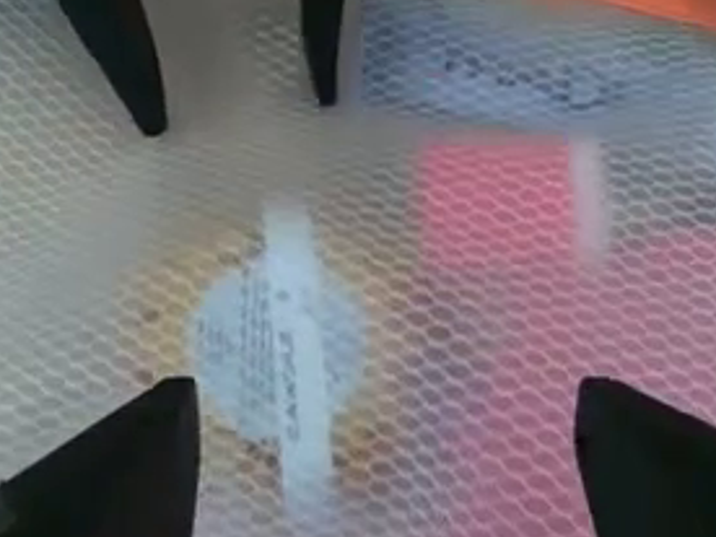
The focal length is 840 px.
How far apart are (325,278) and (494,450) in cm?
5.3

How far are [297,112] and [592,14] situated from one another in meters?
0.076

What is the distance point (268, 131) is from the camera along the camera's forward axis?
7.73 inches

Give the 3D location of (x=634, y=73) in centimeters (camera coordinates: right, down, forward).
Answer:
(6.5, -4.6, 20.4)

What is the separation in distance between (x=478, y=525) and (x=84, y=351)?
94mm

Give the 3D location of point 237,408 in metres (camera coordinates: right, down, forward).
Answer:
(-0.026, 0.030, 0.182)

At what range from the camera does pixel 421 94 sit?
0.653 feet

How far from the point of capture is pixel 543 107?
7.83 inches

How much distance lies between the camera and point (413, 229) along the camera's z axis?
0.189m

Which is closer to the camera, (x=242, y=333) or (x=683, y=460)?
(x=683, y=460)

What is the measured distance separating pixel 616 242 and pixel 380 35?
7.4cm

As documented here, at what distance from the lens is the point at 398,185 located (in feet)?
0.625

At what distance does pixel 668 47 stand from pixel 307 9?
0.091 metres

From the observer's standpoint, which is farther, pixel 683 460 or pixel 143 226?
pixel 143 226

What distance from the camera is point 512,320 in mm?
191

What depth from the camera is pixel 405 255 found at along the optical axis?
0.188 meters

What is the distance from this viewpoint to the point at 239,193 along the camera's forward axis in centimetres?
18.9

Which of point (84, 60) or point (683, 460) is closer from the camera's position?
point (683, 460)

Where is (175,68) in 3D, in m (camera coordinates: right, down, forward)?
(-0.044, -0.048, 0.202)

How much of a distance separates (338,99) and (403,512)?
9.5 centimetres

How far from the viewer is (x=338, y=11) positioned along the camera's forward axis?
0.584 ft
